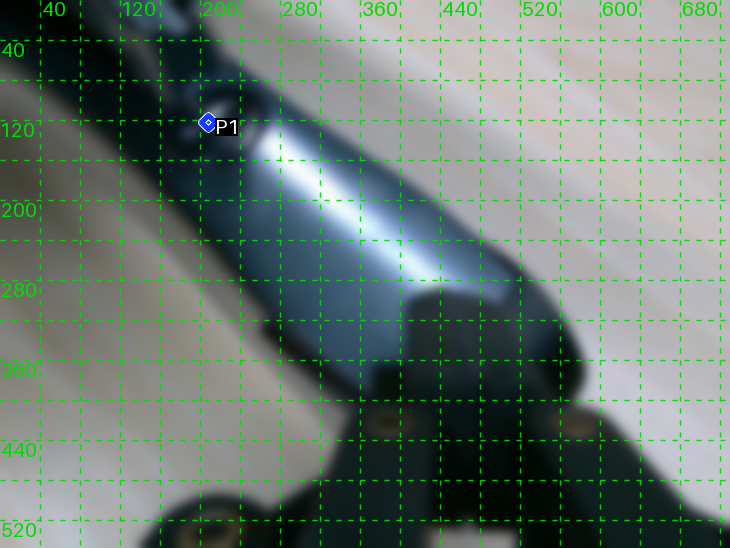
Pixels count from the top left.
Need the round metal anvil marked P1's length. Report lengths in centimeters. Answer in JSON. {"answer_cm": 2.7}
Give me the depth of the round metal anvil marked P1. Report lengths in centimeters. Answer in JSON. {"answer_cm": 13.7}
